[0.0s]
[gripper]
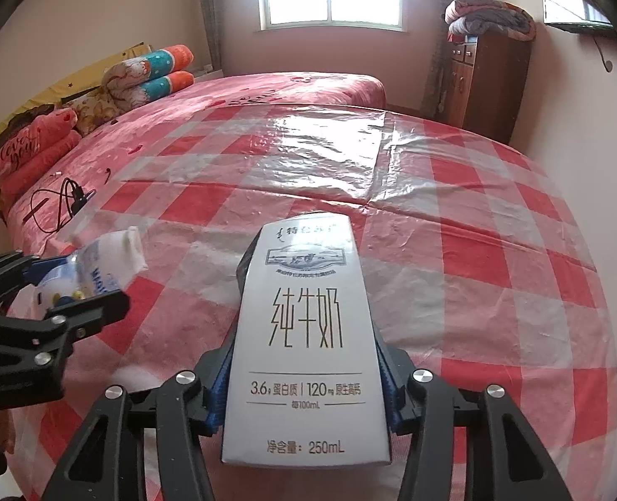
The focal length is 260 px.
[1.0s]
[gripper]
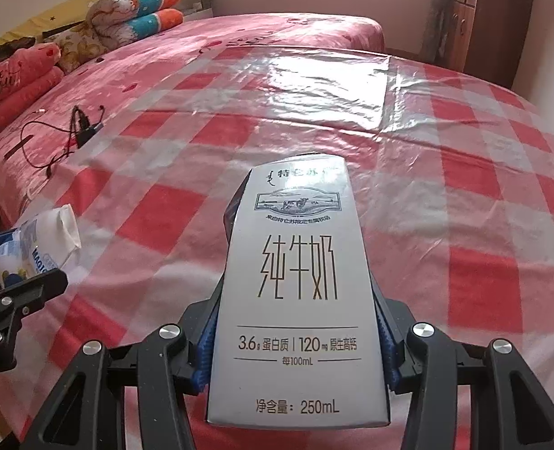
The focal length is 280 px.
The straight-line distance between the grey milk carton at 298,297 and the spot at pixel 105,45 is 211 cm.
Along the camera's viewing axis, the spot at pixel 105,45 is 133 cm out.
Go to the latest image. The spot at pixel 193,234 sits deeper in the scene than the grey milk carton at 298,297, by 9 cm.
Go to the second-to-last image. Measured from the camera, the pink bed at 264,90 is 93 cm away.
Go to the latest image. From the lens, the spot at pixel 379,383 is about 7 cm away.
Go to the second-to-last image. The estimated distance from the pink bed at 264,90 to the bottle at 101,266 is 107 cm.
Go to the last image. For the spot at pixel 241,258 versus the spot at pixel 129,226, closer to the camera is the spot at pixel 241,258.
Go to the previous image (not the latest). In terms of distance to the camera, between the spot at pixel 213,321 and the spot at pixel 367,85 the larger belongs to the spot at pixel 367,85.
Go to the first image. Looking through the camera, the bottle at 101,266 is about 11 cm away.
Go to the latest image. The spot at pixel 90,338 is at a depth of 14 cm.
